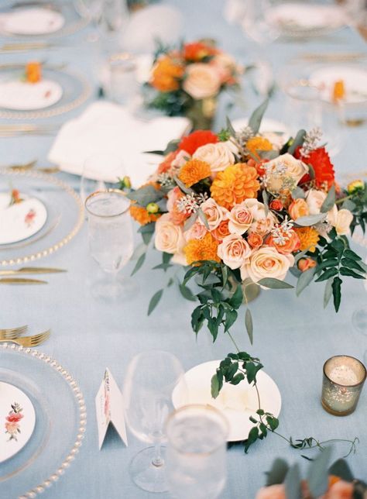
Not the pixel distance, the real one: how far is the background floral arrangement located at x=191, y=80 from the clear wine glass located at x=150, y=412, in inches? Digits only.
35.8
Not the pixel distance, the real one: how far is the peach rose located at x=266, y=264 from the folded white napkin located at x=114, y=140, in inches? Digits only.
24.1
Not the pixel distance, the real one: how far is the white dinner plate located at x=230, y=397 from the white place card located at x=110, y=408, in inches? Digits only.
6.8
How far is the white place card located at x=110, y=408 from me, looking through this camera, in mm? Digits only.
1423
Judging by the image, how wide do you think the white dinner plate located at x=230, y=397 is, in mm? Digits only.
147
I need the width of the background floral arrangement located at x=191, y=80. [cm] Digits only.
18.7
